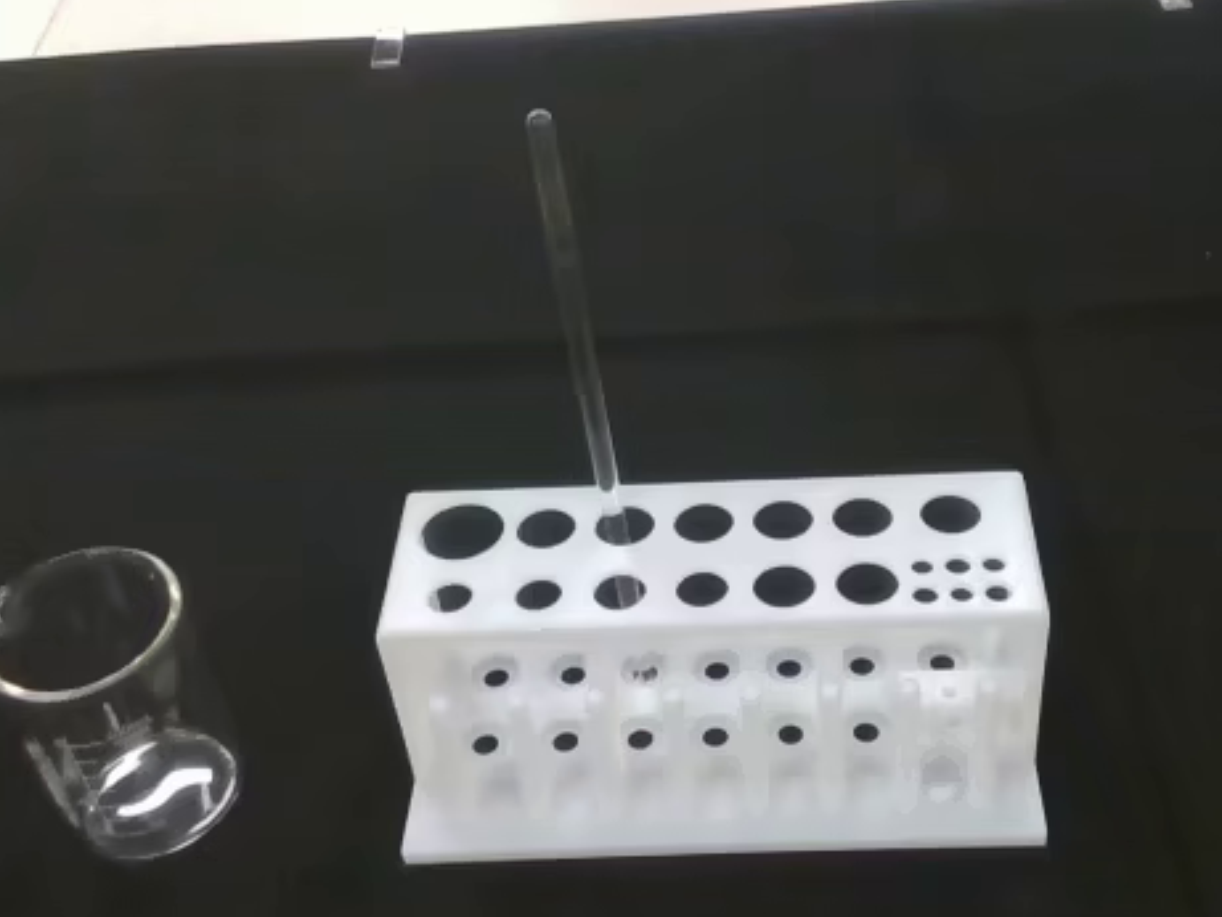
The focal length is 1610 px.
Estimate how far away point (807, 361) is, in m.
0.790
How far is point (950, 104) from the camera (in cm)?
96.4
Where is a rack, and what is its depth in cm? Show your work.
Position in the image: (714, 690)
Endpoints: (389, 677), (1046, 658)
Span in the image = √((1046 − 389)² + (677 − 658)²) = 657 px
True span ≈ 22.7 cm
Depth = focal length × true span ÷ span in the image = 1610 × 22.7 ÷ 657 = 55.6 cm
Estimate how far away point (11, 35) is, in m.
2.099
